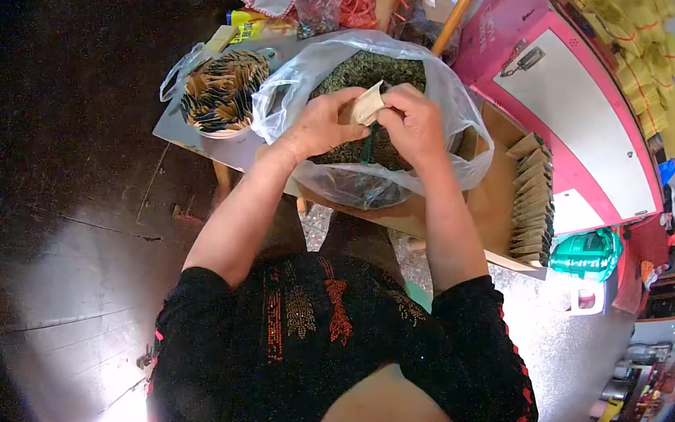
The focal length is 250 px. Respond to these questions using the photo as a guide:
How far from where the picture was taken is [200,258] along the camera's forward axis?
25.0 cm

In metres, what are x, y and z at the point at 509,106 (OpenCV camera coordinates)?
(0.520, -0.314, 0.571)

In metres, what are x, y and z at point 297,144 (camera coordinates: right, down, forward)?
(-0.047, -0.076, 0.278)

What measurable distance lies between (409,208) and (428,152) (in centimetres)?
18.7

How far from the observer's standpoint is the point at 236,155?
437 mm

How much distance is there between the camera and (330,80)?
15.40 inches

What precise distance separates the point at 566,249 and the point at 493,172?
1.420 meters

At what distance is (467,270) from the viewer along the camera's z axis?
294 mm

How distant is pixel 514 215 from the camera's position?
516mm

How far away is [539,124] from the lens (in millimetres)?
597

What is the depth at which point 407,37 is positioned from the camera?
0.716m

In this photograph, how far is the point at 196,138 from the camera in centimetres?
41.9

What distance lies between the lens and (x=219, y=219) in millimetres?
264

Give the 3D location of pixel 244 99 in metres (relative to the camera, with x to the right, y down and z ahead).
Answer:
(-0.147, -0.169, 0.336)
